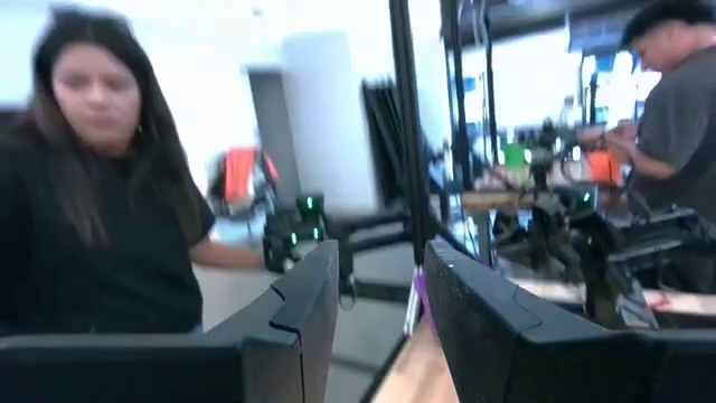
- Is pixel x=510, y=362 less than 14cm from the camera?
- Yep
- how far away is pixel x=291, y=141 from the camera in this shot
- Roughly 418.1cm
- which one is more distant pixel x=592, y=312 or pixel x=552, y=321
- Pixel x=592, y=312
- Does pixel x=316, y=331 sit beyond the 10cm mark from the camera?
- Nope
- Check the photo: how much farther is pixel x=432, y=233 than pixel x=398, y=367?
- Roughly 13.1cm
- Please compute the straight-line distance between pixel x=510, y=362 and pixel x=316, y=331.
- Roughly 3.5cm
